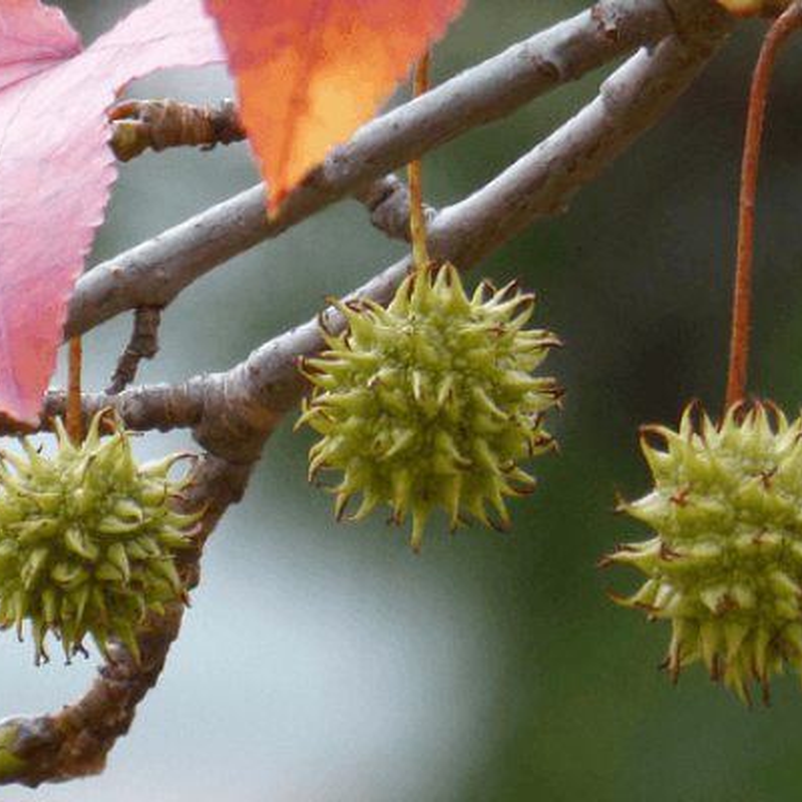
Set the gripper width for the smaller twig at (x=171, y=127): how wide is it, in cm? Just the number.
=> 0.6
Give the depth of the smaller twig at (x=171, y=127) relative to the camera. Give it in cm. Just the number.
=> 27.9
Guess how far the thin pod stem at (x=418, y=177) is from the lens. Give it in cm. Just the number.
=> 27.0
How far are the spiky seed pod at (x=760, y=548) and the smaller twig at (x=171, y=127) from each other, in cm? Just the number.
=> 8.6
